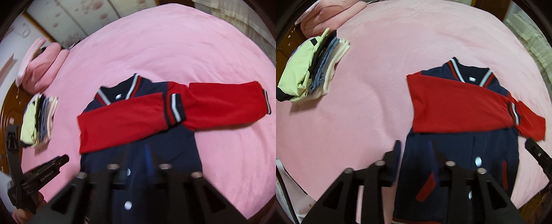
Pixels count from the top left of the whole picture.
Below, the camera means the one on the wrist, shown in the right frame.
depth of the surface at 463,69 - 24 centimetres
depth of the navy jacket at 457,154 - 19 centimetres
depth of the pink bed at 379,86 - 25 centimetres
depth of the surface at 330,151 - 21 centimetres
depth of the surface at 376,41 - 32 centimetres
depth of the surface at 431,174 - 18 centimetres
